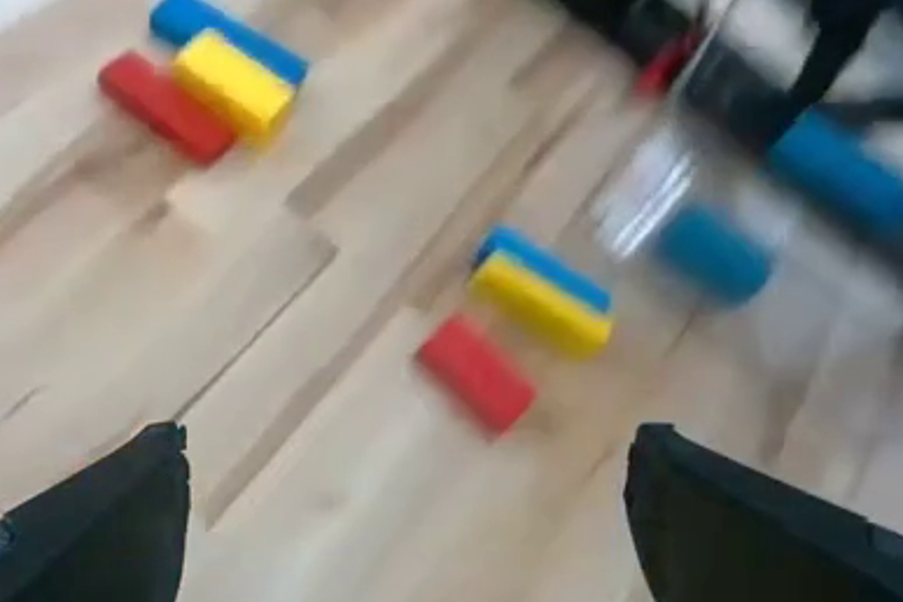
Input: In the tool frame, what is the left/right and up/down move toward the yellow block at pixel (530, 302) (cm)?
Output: 8.9 centimeters to the right, 7.1 centimeters down
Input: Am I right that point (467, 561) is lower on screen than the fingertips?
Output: yes
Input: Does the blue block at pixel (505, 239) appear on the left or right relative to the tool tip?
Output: right
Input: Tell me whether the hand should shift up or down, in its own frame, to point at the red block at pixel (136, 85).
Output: up
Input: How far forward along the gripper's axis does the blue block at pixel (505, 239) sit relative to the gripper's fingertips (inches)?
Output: roughly 12.2 inches
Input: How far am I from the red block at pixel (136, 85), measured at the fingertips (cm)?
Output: roughly 34.9 centimeters
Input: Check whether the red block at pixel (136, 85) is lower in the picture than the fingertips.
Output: no
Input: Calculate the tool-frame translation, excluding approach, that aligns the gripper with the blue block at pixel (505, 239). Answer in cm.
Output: 7.8 centimeters to the right, 4.2 centimeters down
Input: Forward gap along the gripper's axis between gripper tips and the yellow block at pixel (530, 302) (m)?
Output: roughly 0.288 meters
